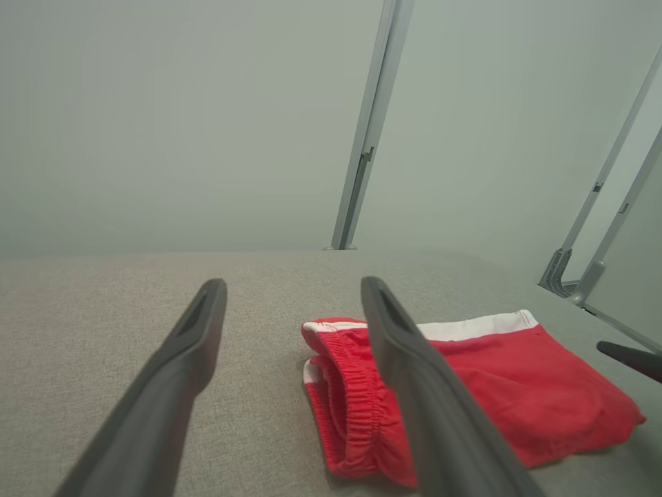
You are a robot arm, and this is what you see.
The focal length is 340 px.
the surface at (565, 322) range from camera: 47.1 centimetres
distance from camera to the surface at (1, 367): 20.7 centimetres
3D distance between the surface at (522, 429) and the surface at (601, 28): 119.6 centimetres
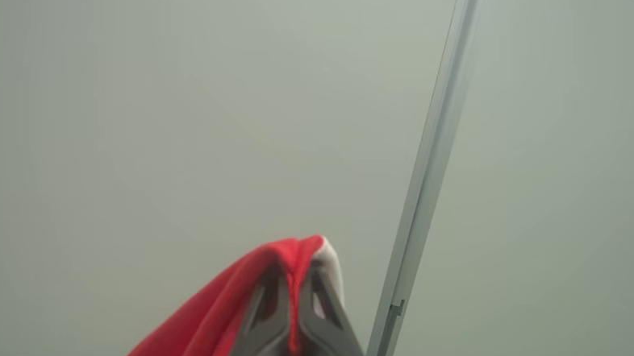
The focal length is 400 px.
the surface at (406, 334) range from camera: 78.4 centimetres
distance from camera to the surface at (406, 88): 72.1 centimetres
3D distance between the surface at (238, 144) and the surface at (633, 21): 88.7 centimetres
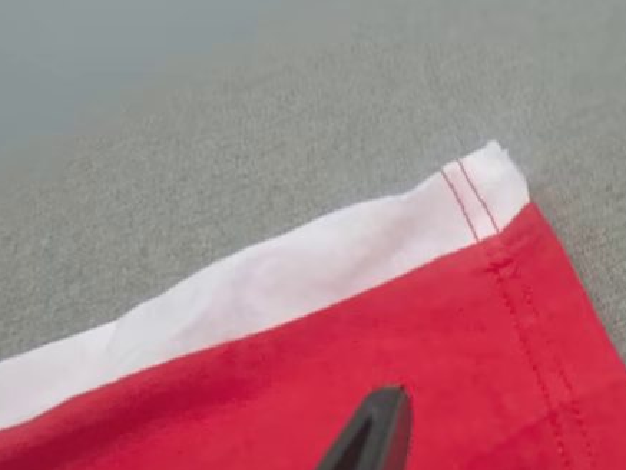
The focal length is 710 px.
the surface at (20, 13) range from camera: 70.2 centimetres
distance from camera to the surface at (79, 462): 17.8 centimetres
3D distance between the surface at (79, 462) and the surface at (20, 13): 59.7 centimetres
